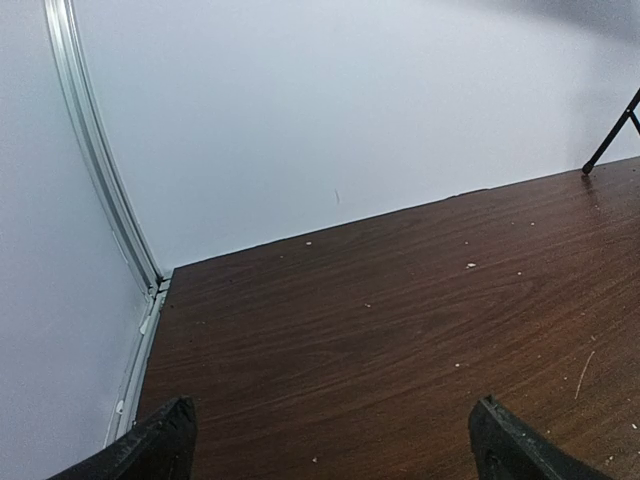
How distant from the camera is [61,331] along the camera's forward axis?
0.236 metres

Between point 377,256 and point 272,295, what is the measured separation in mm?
132

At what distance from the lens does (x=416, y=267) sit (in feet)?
1.202

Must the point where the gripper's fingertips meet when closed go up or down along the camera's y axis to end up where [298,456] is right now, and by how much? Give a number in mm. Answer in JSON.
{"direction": "down", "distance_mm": 88}

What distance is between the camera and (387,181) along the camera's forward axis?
19.40 inches

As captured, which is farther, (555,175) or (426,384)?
(555,175)

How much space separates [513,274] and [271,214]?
329mm

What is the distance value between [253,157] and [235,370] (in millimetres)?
283

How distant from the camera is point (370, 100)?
43.4 centimetres

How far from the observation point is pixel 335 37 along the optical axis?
1.271 ft

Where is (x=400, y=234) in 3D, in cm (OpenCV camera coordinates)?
(9.3, -2.0, 43.7)

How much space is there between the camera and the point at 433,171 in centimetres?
49.9

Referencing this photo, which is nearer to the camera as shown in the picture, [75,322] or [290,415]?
[290,415]

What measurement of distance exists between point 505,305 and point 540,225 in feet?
0.593

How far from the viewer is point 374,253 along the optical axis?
1.333 feet

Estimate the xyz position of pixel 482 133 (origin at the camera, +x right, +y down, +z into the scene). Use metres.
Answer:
(0.247, -0.188, 0.485)

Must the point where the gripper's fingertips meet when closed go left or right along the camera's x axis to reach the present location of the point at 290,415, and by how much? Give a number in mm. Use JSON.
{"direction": "left", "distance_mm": 30}

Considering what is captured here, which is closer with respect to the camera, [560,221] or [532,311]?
[532,311]

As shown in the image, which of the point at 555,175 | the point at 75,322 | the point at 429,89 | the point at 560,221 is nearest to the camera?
the point at 75,322

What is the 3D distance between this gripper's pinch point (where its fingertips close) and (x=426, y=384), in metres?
0.165

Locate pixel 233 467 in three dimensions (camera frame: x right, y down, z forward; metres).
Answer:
(-0.067, 0.152, 0.195)

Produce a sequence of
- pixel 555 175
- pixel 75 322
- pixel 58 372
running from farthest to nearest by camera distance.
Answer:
pixel 555 175 > pixel 75 322 > pixel 58 372

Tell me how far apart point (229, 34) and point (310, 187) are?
0.242 m

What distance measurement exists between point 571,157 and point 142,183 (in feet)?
2.510

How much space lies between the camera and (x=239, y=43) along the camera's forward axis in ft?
1.206

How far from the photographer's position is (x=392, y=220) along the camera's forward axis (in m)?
0.472

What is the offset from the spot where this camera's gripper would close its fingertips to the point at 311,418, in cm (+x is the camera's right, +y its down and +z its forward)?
(-1.4, 7.1, 13.2)
